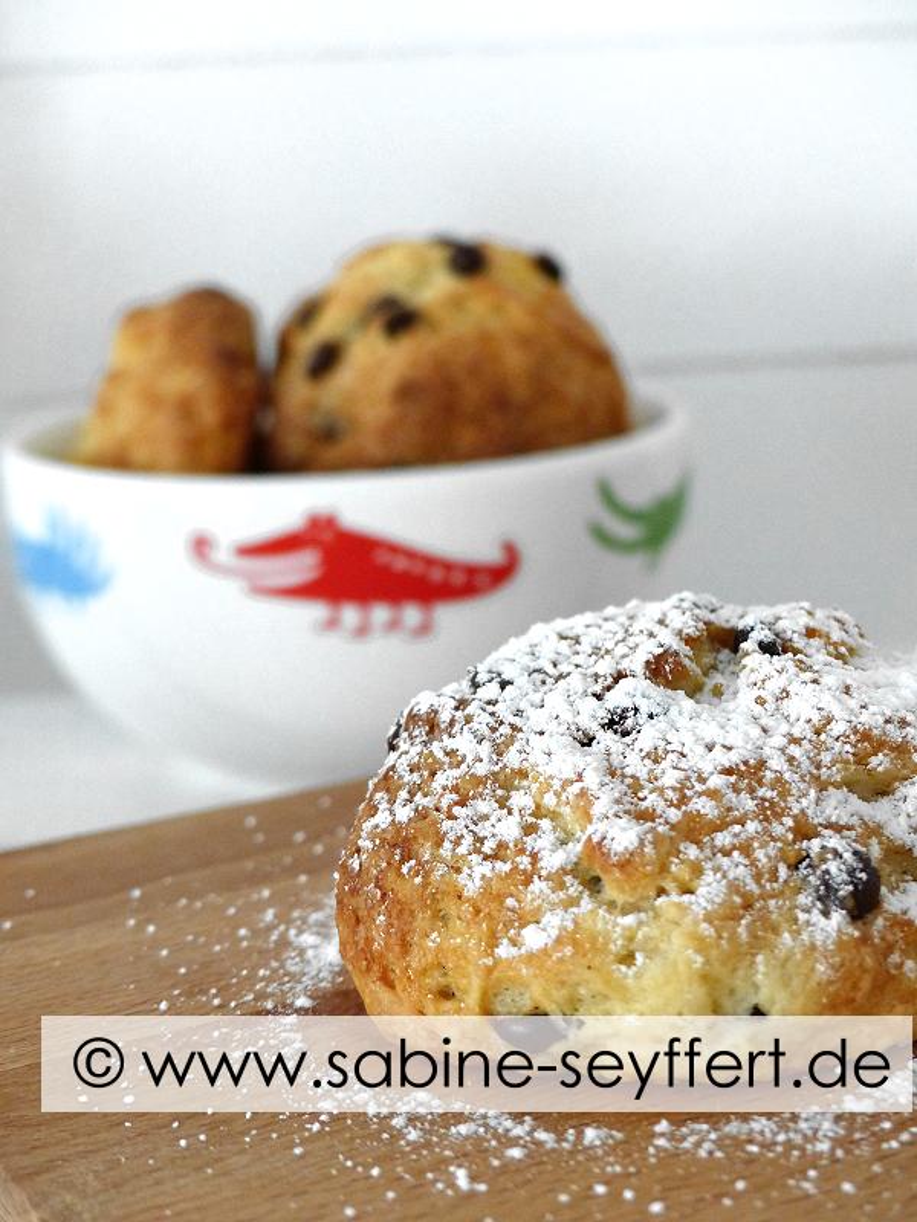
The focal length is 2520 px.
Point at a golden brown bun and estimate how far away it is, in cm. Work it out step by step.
Location: (440, 362)
Edges: (275, 378), (605, 347)
Size in the image = √((605 - 275)² + (378 - 347)²) = 331 px
Physical size ≈ 7.0 cm
Distance = focal length × physical size / size in the image = 2520 × 7.0 / 331 = 53.3 cm
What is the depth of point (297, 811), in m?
0.482
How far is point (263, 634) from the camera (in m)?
0.539
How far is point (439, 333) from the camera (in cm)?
52.5
